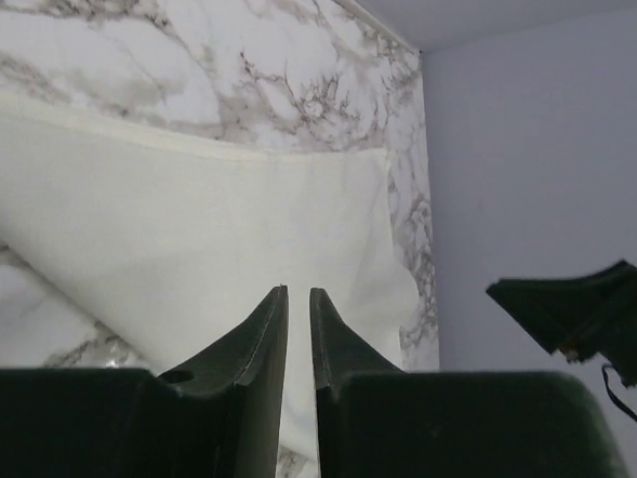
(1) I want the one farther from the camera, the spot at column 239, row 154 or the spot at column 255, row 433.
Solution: spot at column 239, row 154
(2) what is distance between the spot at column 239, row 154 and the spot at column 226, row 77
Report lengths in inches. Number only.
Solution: 2.0
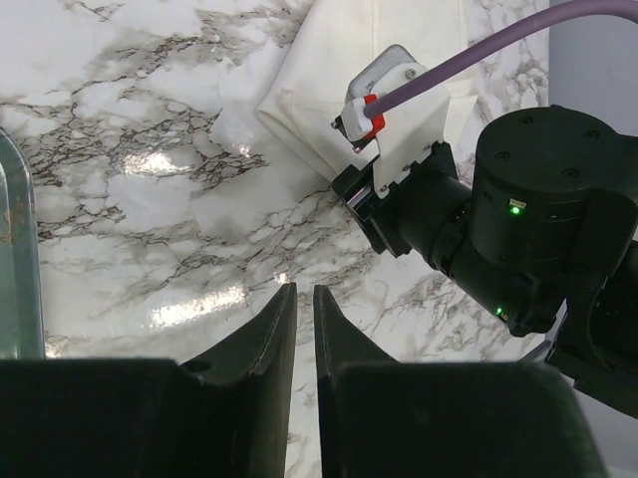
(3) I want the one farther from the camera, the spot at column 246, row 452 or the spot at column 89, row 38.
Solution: spot at column 89, row 38
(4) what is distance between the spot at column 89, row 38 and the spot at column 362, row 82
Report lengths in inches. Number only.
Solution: 7.1
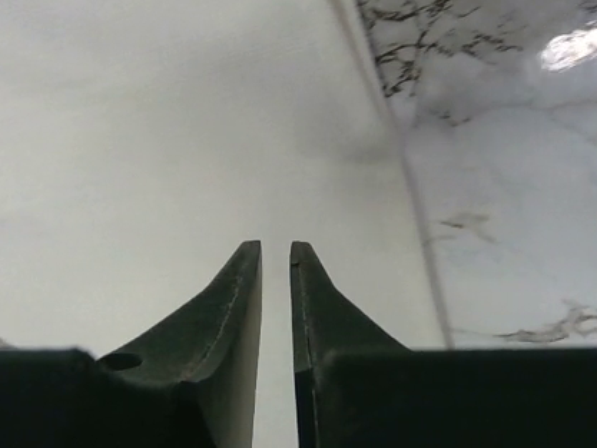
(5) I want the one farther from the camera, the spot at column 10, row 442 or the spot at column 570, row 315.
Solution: spot at column 570, row 315
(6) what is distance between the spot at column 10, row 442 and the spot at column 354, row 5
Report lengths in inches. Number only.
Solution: 5.3
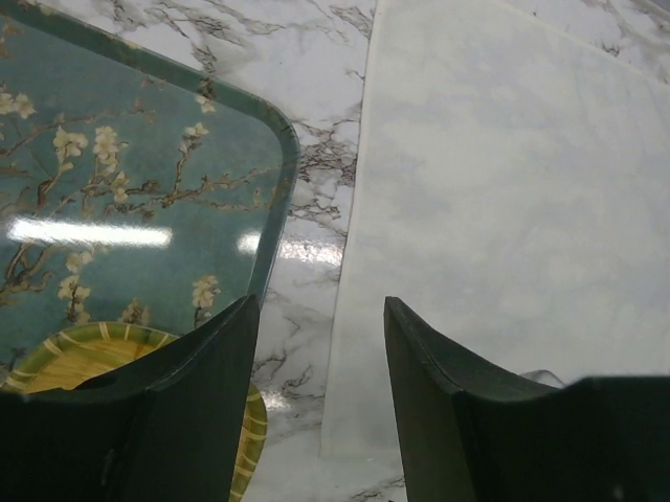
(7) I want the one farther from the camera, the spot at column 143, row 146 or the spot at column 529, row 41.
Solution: spot at column 529, row 41
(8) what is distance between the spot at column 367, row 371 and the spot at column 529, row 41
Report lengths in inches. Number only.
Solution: 16.1
